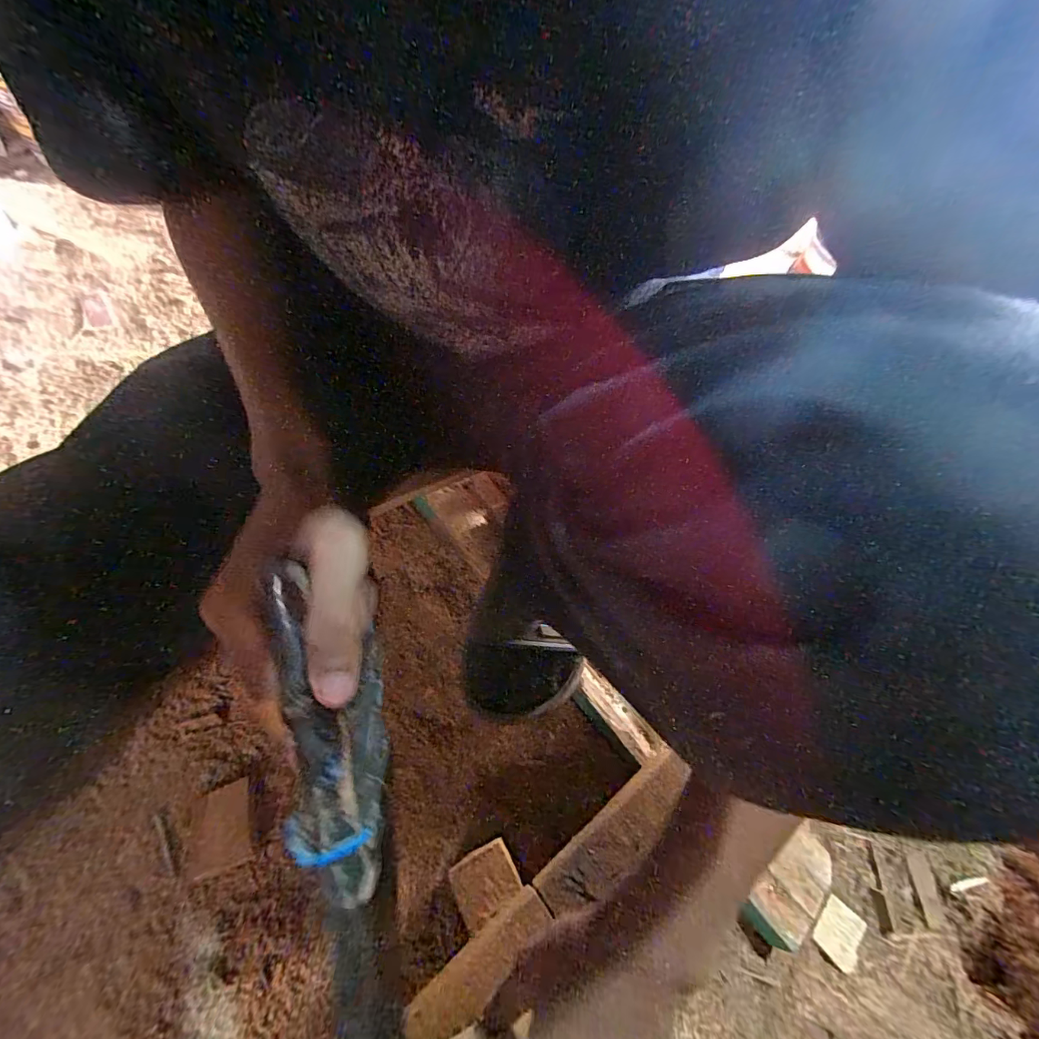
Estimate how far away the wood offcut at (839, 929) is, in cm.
38.9
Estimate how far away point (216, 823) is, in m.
0.395
